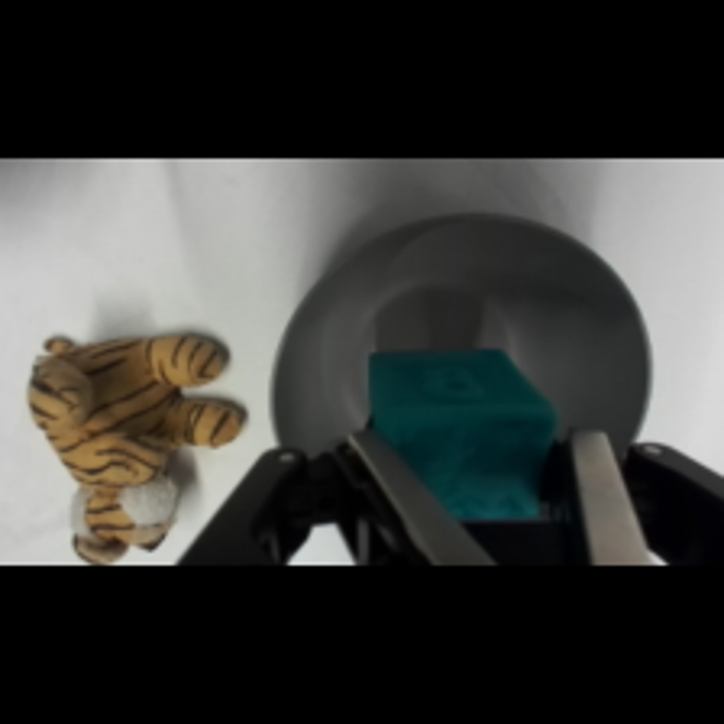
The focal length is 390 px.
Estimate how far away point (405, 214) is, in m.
0.21
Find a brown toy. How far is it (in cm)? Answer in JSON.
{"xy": [114, 412], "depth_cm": 20.6}
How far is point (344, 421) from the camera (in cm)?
23.4
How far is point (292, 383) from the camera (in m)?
0.20
